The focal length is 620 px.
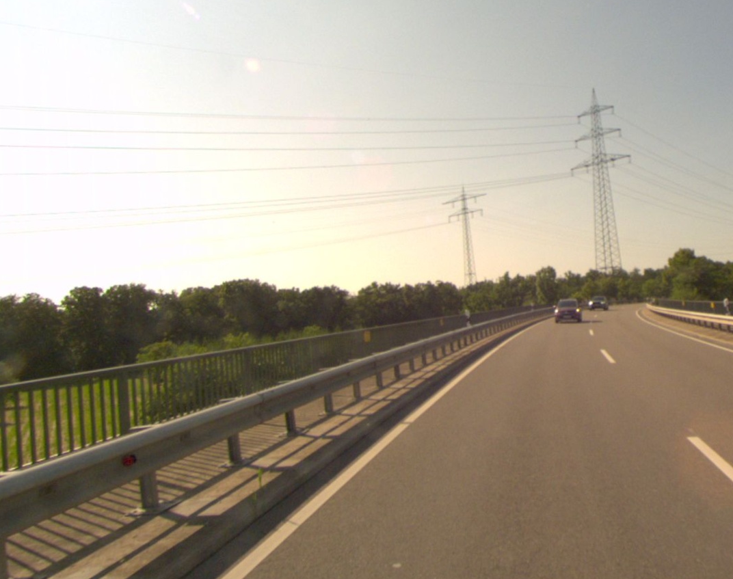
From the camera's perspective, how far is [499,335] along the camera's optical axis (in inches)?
1048

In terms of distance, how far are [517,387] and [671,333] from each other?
47.7ft

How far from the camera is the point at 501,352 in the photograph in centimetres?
1926

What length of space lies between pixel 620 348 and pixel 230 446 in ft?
49.8

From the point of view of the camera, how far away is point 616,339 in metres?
21.5

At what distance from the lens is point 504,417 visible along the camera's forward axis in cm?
863

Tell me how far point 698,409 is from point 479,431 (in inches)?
127

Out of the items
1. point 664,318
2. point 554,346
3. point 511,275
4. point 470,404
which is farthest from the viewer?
point 511,275

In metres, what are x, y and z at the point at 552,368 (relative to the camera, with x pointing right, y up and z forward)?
(4.34, -1.83, 13.81)

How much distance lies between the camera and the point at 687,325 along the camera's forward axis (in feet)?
87.0

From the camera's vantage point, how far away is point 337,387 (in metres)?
8.45

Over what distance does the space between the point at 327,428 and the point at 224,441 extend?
9.90 feet

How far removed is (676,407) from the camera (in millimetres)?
8260

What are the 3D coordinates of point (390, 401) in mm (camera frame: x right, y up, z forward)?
(475, -1851, 10509)

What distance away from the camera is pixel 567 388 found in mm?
10952

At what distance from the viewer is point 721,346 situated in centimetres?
1672

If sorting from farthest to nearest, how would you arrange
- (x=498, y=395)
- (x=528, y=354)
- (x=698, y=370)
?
1. (x=528, y=354)
2. (x=698, y=370)
3. (x=498, y=395)

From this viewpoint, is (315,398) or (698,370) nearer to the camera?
(315,398)

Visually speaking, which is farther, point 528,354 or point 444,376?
point 528,354

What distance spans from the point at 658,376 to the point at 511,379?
9.88ft

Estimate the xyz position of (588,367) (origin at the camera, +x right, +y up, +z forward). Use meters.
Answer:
(5.18, -1.82, 13.73)

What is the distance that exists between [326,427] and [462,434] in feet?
6.38

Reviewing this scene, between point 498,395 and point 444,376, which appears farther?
point 444,376
